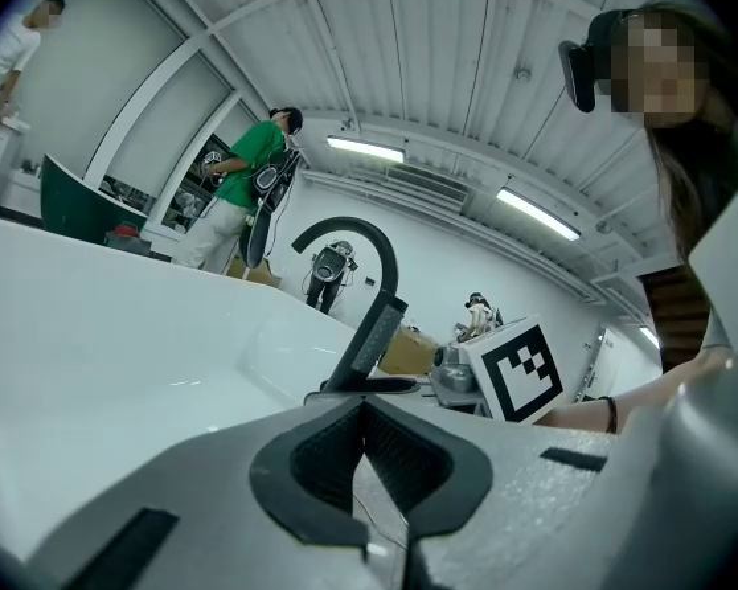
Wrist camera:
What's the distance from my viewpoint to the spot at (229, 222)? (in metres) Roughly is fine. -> The spot at (229, 222) sits about 1.02 metres away.
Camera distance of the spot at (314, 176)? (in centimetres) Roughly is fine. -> I'd estimate 363 centimetres.
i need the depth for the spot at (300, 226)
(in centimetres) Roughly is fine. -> That's 395 centimetres.
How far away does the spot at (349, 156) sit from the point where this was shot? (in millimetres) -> I'd estimate 3226 millimetres.
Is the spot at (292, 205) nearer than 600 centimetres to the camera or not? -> Yes.
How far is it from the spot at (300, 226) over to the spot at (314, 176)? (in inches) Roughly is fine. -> Roughly 42 inches.
